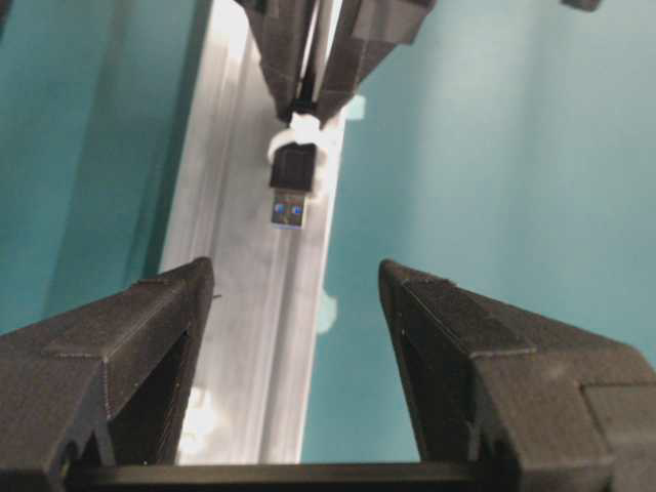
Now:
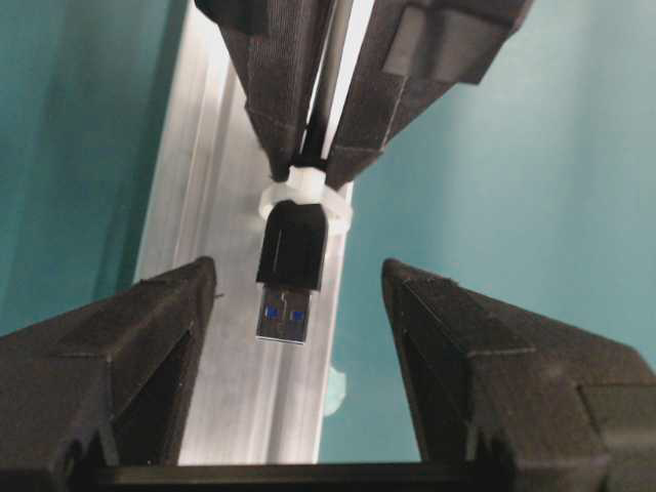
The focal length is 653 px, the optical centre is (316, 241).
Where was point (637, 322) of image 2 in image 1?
[573, 263]
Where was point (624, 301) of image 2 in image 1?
[563, 246]
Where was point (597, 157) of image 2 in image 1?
[539, 131]
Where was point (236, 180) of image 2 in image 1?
[248, 143]
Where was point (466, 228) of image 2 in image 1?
[433, 186]
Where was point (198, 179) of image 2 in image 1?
[218, 142]
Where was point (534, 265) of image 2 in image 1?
[489, 217]
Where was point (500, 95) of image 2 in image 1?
[460, 82]
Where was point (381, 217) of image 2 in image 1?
[364, 178]
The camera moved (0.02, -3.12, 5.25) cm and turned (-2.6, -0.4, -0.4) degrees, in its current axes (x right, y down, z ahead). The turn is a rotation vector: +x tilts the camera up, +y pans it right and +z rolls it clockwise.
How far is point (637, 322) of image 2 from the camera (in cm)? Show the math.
Match in image 1: (573, 263)
Lens distortion: small
Corrected for the turn = (573, 263) rotated by (2.6, 0.4, 0.4) degrees = (578, 235)
Parallax in y = 235 - 322 = -87 px
Pixels from centre = 235 - 241 = -6 px
Depth = (focal length × move down - pixels from centre × move ahead) / parallax = (653 × (-3.12) - (-6) × 5.25) / (-87) = (-2037.36 - (-31.5)) / (-87) = -2005.86 / (-87) = 23.1 cm
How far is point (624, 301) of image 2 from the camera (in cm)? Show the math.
Match in image 1: (563, 246)
Lens distortion: small
Corrected for the turn = (563, 246) rotated by (2.6, 0.4, 0.4) degrees = (568, 218)
Parallax in y = 218 - 301 = -83 px
Pixels from centre = 218 - 241 = -23 px
Depth = (focal length × move down - pixels from centre × move ahead) / parallax = (653 × (-3.12) - (-23) × 5.25) / (-83) = (-2037.36 - (-120.75)) / (-83) = -1916.61 / (-83) = 23.1 cm
